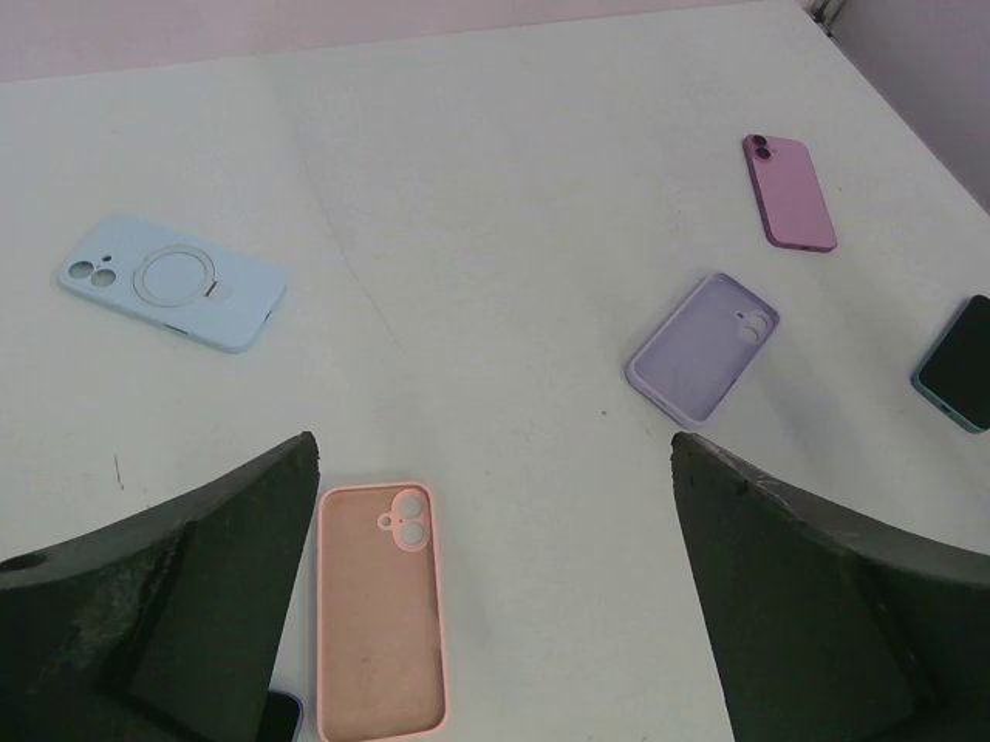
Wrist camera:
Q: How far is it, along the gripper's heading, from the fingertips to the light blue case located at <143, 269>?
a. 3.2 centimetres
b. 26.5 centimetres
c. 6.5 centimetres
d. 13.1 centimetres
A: b
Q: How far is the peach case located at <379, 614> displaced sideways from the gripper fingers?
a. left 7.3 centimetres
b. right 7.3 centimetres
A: a
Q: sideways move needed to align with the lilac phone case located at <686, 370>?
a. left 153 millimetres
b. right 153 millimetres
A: b
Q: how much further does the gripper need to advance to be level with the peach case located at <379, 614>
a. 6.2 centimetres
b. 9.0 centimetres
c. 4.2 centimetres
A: c
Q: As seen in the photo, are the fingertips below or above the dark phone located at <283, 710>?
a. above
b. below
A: a
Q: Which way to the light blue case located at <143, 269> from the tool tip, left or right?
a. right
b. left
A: b
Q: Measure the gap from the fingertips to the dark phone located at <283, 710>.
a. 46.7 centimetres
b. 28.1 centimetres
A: b
